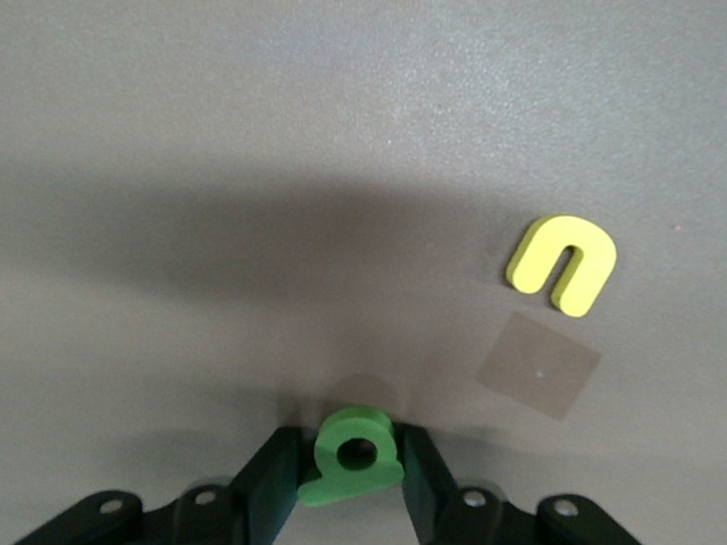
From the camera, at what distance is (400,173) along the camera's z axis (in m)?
0.137

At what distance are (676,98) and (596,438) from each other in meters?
0.099

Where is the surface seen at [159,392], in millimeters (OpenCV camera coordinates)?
(-60, 35, 154)

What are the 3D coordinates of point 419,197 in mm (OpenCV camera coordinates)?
(15, -20, 138)

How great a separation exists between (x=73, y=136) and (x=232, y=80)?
0.046 m

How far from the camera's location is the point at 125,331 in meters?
0.151

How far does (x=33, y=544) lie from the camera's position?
10.1 centimetres

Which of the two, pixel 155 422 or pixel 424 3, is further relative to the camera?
pixel 155 422

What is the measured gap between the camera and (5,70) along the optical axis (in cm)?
13.8

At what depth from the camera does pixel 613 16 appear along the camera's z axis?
0.126 m

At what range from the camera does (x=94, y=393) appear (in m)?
0.155

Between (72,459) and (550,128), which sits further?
(72,459)

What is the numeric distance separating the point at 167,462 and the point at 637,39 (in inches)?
7.04

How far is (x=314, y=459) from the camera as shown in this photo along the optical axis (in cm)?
15.5

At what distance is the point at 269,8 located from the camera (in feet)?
0.429

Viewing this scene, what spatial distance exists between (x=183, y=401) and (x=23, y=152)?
0.268ft

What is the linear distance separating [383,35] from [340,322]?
78 mm

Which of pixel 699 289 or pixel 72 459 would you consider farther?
pixel 72 459

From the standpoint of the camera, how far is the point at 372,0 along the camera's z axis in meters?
0.129

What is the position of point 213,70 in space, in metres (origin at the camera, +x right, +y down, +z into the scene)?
(-0.039, -0.053, 0.135)

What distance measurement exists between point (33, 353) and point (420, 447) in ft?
0.379
